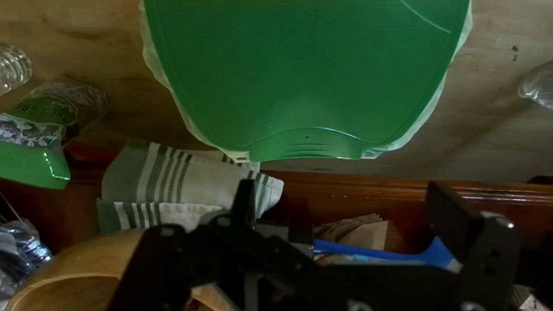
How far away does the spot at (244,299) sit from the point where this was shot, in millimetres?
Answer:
101 millimetres
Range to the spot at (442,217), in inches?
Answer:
5.6 inches
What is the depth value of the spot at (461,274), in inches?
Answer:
3.2 inches
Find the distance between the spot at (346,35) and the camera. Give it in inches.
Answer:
10.7 inches
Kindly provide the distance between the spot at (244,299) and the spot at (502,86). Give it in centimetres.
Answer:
60.8 centimetres
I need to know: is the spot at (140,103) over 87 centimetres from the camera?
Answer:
No
